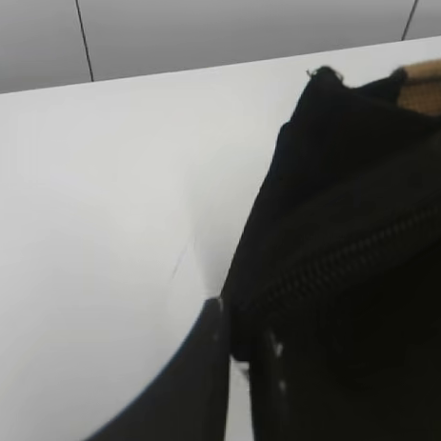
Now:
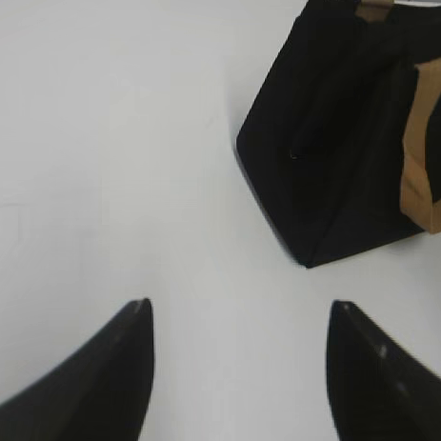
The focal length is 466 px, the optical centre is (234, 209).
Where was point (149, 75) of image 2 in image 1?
out of view
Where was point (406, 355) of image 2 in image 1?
on the gripper
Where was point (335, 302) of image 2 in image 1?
on the gripper
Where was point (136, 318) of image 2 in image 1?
on the gripper
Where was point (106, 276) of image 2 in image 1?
out of view
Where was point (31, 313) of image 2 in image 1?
out of view
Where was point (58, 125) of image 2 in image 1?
out of view
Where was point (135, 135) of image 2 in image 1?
out of view
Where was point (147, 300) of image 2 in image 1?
on the gripper
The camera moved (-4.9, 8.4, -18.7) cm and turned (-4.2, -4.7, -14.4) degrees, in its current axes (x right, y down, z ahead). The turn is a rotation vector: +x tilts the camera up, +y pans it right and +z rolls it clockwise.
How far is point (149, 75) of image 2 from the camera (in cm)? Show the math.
Match in image 1: out of view, so can't triangulate
Estimated depth: about 56.3 cm
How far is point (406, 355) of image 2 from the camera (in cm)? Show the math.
Match in image 1: it moves with the camera, so can't triangulate
Estimated depth: about 9.2 cm
